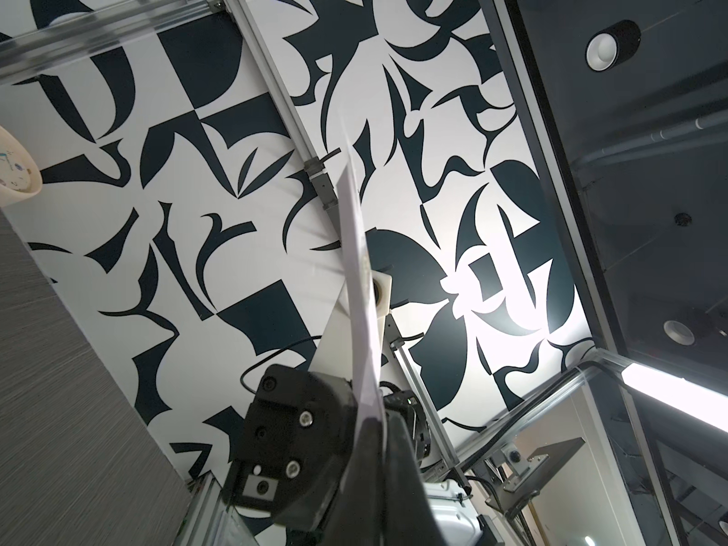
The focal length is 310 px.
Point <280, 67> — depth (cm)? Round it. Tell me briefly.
The distance between the lens and point <280, 67> is 58 centimetres.
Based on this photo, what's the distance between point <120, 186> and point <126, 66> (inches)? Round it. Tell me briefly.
The estimated distance from point <126, 66> to point <120, 186> is 8 inches.
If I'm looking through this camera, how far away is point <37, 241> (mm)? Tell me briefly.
From the viewpoint of this photo, point <37, 241> is 541 millimetres away.
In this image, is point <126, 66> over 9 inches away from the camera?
Yes.
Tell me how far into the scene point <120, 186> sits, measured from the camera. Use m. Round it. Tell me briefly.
The camera sees point <120, 186> at a depth of 0.56 metres.
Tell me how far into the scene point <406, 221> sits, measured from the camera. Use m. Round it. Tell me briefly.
Point <406, 221> has a depth from the camera of 0.65 metres.
